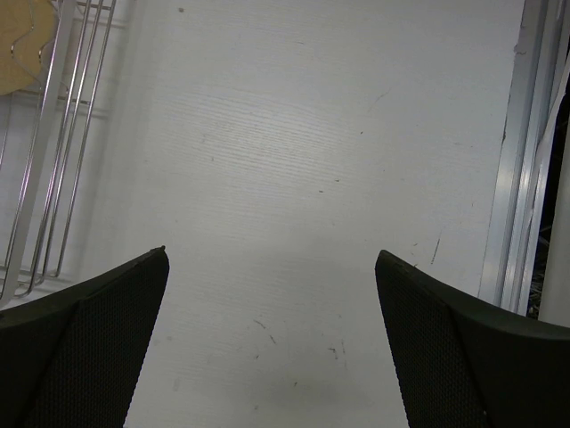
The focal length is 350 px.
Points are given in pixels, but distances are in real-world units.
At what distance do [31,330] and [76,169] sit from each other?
15.25 inches

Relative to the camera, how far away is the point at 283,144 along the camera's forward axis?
39.2 centimetres

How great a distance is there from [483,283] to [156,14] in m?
0.484

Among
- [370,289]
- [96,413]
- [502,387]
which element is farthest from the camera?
[370,289]

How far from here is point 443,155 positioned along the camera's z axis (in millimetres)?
387

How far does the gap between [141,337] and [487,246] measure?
1.255 ft

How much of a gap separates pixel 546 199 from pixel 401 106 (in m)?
0.201

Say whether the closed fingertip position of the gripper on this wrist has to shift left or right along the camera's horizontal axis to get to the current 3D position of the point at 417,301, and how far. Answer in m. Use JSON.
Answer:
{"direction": "right", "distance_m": 0.046}

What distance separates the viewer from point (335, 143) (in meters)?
0.391

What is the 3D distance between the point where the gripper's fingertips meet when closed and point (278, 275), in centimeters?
24.2

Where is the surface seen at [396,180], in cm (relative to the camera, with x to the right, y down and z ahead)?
(12.4, -4.3, 38.7)

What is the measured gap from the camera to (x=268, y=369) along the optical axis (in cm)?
38.3

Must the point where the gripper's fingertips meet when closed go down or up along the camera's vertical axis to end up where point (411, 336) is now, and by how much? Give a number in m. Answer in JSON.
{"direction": "down", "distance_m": 0.020}

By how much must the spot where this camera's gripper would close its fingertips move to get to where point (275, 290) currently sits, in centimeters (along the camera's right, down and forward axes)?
(-0.4, 6.2, 23.7)

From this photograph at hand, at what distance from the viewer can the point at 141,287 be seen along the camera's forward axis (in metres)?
0.122

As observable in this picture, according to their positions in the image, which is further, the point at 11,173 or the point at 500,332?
the point at 11,173

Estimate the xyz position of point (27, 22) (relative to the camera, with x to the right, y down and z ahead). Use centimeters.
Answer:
(-25.0, -19.0, 33.5)

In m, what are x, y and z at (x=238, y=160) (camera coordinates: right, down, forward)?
(-0.053, -0.067, 0.393)

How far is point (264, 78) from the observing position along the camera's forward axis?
15.58 inches

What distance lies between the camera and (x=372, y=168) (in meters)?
0.388

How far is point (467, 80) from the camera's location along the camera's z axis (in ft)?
1.278

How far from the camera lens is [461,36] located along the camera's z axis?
392 millimetres

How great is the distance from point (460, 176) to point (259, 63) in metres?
0.259

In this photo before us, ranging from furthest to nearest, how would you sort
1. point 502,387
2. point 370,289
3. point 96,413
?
point 370,289
point 96,413
point 502,387

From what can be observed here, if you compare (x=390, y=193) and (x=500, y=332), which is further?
(x=390, y=193)

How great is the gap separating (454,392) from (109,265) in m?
0.393
